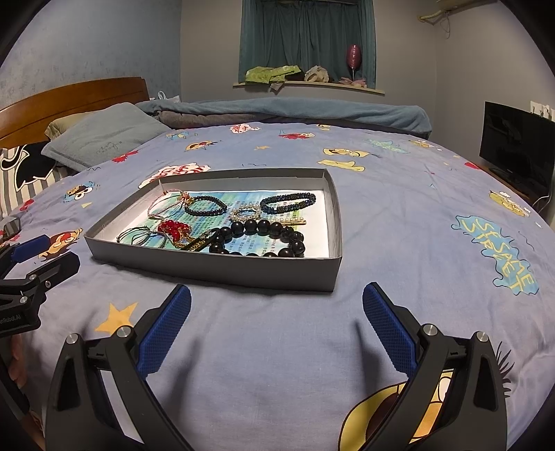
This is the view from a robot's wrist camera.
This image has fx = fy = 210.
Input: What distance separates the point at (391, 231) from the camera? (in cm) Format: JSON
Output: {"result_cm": 21.8}
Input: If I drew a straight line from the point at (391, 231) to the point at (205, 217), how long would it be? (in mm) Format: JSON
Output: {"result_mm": 231}
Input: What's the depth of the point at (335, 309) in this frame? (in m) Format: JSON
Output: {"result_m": 0.141}
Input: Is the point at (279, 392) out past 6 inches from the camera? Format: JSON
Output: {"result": false}
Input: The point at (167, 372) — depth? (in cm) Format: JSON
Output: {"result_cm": 10.5}
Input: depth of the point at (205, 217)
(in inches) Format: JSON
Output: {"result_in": 10.6}
